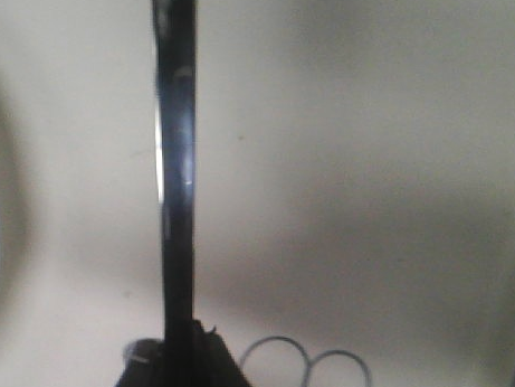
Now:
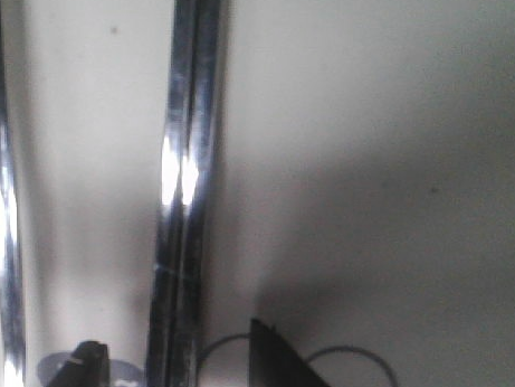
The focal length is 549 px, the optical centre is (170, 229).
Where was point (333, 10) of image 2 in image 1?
[364, 154]
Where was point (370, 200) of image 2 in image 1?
[367, 260]
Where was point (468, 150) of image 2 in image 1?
[421, 240]
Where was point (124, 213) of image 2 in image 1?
[217, 245]
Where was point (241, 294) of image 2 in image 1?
[280, 309]
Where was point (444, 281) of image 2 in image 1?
[400, 315]
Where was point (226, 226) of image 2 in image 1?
[280, 263]
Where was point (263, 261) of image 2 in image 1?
[298, 289]
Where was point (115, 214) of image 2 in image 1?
[211, 245]
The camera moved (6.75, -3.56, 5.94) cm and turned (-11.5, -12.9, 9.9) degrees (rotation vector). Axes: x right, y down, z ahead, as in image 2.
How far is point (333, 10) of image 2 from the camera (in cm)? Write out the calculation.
Match in image 1: (364, 154)
Lens distortion: small
With the camera's turn undone = (364, 154) rotated by (11.5, 12.9, -9.9) degrees = (505, -30)
Disparity in x = 505 − 333 = 172 px
Pixels from centre = 505 − 170 = 335 px
Depth = (focal length × move right − pixels from centre × move ahead) ÷ disparity = (549 × 6.75 − 335 × 5.94) ÷ 172 = (3705.75 − 1989.9) ÷ 172 = 1715.85 ÷ 172 = 10.0 cm
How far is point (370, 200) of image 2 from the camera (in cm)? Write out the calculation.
Match in image 1: (367, 260)
Lens distortion: small
With the camera's turn undone = (367, 260) rotated by (11.5, 12.9, -9.9) degrees = (519, 95)
Disparity in x = 519 − 370 = 149 px
Pixels from centre = 519 − 170 = 349 px
Depth = (focal length × move right − pixels from centre × move ahead) ÷ disparity = (549 × 6.75 − 349 × 5.94) ÷ 149 = (3705.75 − 2073.06) ÷ 149 = 1632.69 ÷ 149 = 11.0 cm
